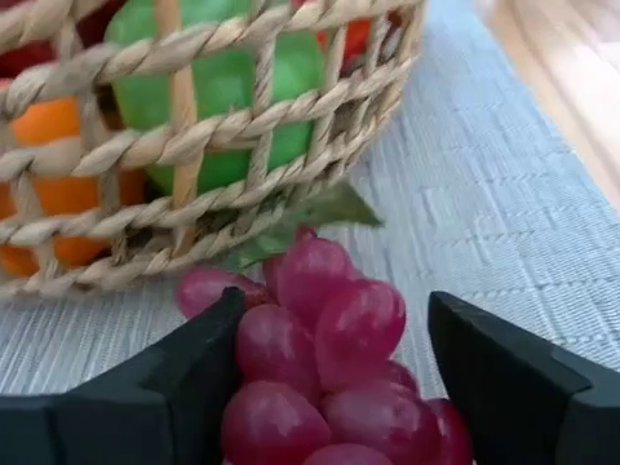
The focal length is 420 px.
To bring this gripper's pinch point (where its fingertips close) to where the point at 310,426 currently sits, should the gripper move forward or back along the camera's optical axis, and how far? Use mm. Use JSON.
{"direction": "back", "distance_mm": 31}

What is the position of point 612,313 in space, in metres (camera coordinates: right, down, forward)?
(0.098, 0.026, 0.134)

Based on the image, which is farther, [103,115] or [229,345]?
[103,115]

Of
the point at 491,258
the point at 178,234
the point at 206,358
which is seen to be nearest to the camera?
the point at 206,358

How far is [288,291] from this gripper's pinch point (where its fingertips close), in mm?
18

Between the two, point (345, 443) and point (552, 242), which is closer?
point (345, 443)

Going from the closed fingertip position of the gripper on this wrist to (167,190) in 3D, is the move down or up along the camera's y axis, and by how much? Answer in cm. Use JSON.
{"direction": "up", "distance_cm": 3.2}

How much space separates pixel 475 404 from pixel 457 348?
0.01 meters

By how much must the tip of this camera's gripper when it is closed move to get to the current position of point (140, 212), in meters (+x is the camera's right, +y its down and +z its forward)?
(-0.058, -0.026, 0.010)

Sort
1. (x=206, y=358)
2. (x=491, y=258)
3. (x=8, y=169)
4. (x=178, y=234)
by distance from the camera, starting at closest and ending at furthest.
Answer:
1. (x=206, y=358)
2. (x=8, y=169)
3. (x=178, y=234)
4. (x=491, y=258)

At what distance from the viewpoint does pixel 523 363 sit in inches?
2.70

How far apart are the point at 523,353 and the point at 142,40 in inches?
4.08

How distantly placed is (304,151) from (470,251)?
72 millimetres

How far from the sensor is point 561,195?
16.9 centimetres

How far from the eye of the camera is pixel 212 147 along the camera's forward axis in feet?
0.38

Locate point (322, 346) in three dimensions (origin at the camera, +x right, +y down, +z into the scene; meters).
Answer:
(0.003, 0.025, 0.090)

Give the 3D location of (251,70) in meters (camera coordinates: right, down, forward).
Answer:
(-0.016, -0.045, 0.116)

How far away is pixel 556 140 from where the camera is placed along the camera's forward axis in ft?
0.63

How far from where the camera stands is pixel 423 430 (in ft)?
0.25

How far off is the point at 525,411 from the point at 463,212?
109 millimetres

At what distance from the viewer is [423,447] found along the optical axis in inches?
3.00

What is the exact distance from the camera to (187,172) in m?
0.12

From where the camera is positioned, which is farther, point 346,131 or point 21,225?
point 346,131

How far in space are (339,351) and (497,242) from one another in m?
0.10

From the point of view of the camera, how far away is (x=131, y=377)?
0.06 m

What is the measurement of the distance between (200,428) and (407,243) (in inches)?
4.33

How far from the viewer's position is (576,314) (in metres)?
0.14
